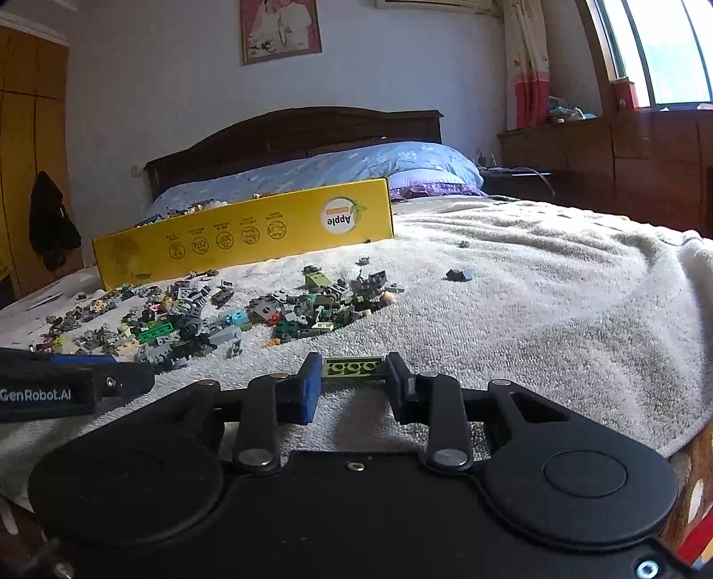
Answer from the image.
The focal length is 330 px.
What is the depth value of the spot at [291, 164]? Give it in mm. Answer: 1840 millimetres
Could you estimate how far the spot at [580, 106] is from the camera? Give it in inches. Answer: 63 inches
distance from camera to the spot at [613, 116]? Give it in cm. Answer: 104 centimetres
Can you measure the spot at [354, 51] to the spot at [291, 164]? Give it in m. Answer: 1.03 metres
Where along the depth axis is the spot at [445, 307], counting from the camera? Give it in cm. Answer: 22 centimetres
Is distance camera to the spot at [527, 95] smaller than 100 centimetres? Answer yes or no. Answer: no
